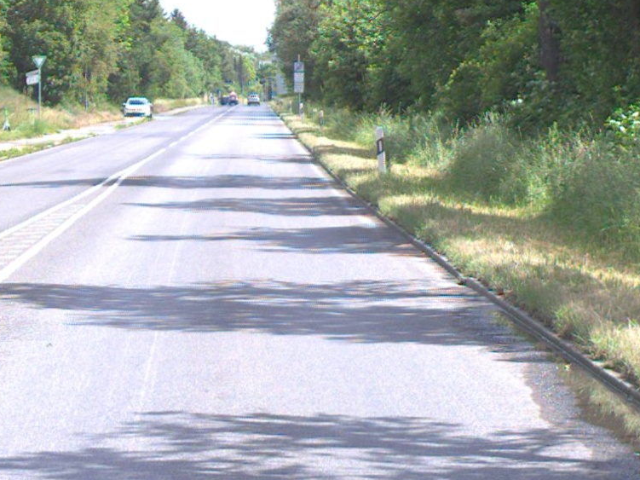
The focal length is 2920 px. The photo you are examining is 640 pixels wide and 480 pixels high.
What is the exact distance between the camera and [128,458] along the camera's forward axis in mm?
12785

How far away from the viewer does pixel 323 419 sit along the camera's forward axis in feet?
47.3

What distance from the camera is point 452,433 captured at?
13.8 meters

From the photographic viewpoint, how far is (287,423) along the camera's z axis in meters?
14.0

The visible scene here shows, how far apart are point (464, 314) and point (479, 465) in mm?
8723

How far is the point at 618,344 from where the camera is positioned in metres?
17.1

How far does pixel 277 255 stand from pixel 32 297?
266 inches

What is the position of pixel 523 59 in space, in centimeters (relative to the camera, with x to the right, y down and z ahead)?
(438, -386, 6286)

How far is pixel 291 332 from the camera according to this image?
19.4 m

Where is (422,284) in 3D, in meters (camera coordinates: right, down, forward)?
(0.88, 0.38, 25.05)

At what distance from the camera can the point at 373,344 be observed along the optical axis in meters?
18.9

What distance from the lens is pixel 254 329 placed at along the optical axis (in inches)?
783

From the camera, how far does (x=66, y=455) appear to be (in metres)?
12.8

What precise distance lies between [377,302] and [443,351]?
4.42m

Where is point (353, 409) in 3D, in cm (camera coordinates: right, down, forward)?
(17, 87, 1518)

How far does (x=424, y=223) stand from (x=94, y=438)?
855 inches

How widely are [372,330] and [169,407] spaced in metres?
5.36

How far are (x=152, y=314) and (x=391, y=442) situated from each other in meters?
7.95
